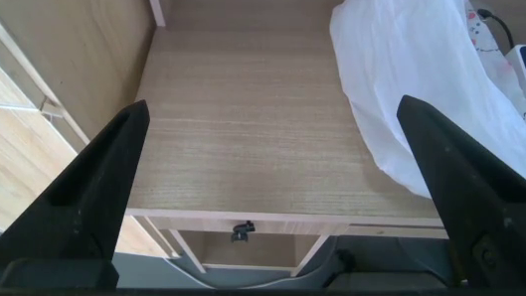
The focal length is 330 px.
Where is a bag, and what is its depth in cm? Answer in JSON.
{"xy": [421, 68], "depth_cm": 35.2}
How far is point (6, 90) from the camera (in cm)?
31.1
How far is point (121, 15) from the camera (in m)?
0.47
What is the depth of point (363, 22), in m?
0.42
